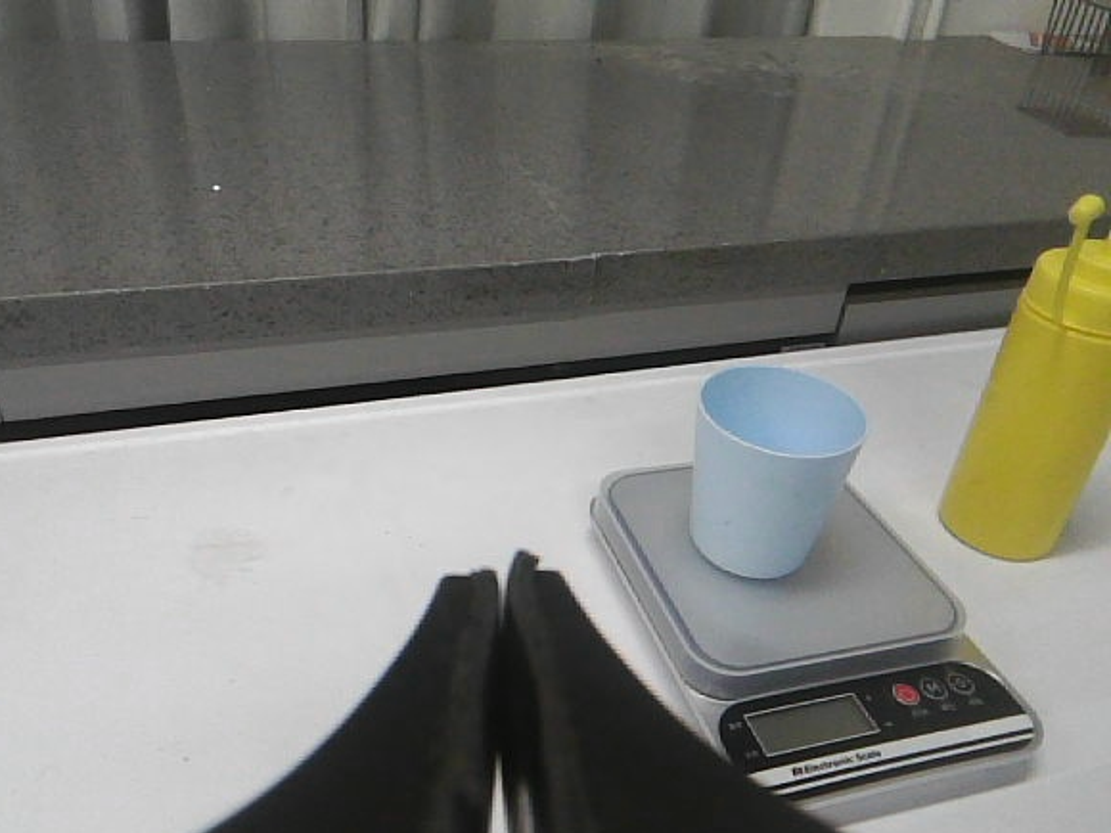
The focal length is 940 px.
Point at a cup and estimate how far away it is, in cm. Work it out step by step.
Position in the image: (780, 431)
Opposite edges: (759, 577), (789, 370)
Size in the image = √((789 − 759)² + (577 − 370)²) = 209 px
Physical size ≈ 9.9 cm
Distance = focal length × physical size / size in the image = 940 × 9.9 / 209 = 44.5 cm
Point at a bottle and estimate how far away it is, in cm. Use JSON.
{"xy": [1041, 426], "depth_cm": 49.3}
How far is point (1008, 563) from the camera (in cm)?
52.5
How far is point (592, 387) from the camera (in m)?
0.66
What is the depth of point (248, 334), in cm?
57.2
